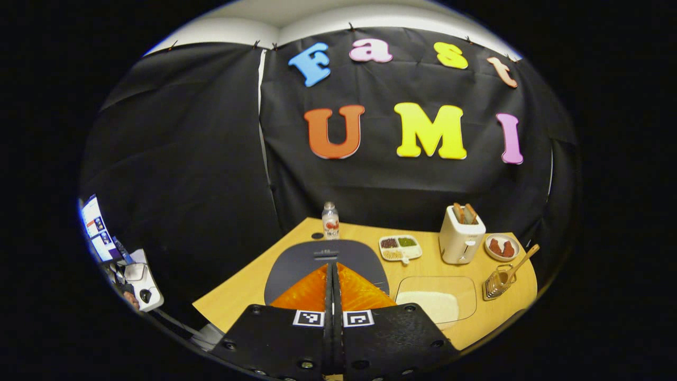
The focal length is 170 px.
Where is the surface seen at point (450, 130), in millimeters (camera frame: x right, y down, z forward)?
(488, -295, 563)

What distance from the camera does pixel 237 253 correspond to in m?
0.821

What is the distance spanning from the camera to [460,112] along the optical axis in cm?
51.7

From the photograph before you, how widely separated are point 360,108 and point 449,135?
425mm

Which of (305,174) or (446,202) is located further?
(305,174)

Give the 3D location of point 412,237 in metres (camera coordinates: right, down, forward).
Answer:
(0.274, 0.192, 0.554)

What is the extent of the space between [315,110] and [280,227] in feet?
2.864

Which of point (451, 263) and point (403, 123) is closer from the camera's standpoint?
point (451, 263)

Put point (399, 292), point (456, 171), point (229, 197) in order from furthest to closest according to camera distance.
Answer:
point (229, 197) > point (456, 171) > point (399, 292)

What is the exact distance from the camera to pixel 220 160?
0.697 m

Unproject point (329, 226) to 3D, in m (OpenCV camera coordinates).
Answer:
(-0.026, 0.132, 0.547)

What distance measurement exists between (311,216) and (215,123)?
2.596ft

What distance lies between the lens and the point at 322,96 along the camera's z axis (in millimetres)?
718

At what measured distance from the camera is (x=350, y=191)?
79.7cm

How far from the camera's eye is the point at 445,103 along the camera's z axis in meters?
0.535

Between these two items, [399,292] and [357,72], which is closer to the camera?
[399,292]

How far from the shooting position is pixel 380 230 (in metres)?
0.655

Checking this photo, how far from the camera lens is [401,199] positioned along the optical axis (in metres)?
0.721

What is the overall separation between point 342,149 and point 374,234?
456 millimetres

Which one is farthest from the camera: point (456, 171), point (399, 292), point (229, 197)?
point (229, 197)

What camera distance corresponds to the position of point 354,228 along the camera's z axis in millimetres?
691

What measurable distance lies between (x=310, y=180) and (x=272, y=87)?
0.686m

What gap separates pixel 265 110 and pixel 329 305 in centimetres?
105.1
